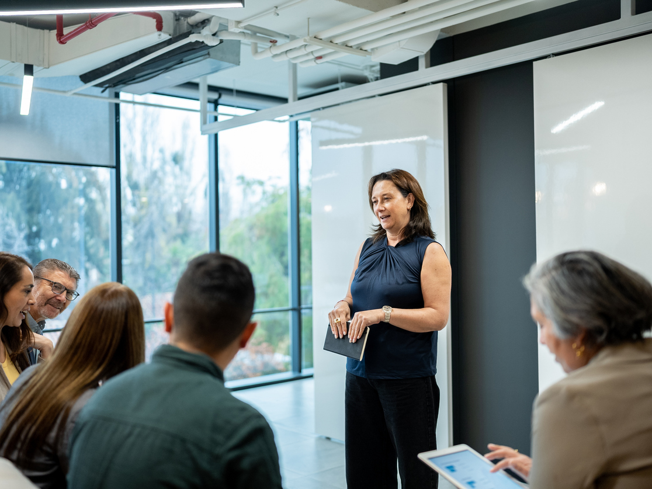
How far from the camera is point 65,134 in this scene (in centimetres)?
536

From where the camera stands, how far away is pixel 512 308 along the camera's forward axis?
366 centimetres

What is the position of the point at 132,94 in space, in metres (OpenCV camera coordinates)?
(-1.94, -1.50, 5.98)

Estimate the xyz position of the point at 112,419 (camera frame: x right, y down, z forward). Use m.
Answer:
(-0.40, 0.33, 1.12)

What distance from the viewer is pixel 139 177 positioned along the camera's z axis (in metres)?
6.01

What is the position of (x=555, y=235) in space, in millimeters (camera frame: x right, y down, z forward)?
(1266, -52, 3293)

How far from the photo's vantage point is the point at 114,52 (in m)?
4.03

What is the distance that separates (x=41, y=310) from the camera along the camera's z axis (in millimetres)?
2809

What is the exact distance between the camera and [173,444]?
1072mm

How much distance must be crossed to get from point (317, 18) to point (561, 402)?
113 inches

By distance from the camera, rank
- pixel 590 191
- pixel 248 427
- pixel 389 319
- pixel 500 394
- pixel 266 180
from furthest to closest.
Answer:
1. pixel 266 180
2. pixel 500 394
3. pixel 590 191
4. pixel 389 319
5. pixel 248 427

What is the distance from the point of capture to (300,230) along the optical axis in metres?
7.22

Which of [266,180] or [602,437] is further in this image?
[266,180]

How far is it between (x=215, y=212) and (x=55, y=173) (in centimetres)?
171

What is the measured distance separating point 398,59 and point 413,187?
1430 mm

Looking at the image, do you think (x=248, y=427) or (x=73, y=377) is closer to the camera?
(x=248, y=427)

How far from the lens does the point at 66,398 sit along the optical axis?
149 cm

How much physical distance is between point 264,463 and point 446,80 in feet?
11.2

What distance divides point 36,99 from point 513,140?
4026 mm

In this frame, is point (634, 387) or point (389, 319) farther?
point (389, 319)

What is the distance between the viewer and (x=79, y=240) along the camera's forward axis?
5.59m

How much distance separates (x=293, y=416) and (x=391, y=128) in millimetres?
2821

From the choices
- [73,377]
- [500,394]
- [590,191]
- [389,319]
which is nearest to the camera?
[73,377]
